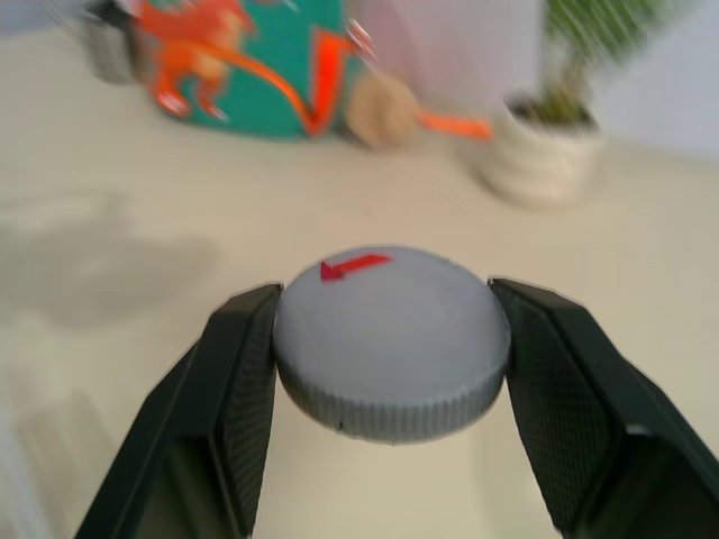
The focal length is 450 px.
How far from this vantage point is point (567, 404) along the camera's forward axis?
67mm

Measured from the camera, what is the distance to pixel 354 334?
8.6cm

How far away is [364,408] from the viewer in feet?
0.241

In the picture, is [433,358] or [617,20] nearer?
[433,358]

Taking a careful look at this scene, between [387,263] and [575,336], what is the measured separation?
4.7cm

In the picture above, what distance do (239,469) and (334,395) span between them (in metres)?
0.018

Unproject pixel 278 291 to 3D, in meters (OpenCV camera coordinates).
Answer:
(-0.016, 0.005, 0.100)

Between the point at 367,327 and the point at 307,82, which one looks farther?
the point at 307,82

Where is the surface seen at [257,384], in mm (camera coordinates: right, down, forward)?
(-16, 20, 78)

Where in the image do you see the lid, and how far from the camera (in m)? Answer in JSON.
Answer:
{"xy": [390, 340], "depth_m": 0.084}

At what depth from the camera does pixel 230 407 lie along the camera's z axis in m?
0.063

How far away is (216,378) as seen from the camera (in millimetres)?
65

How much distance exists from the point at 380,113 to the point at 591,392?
424 millimetres

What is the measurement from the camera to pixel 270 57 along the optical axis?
0.416m

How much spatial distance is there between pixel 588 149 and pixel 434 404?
388mm

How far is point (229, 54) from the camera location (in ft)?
1.374

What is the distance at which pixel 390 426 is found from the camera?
0.074m

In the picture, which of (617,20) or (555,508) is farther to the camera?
(617,20)
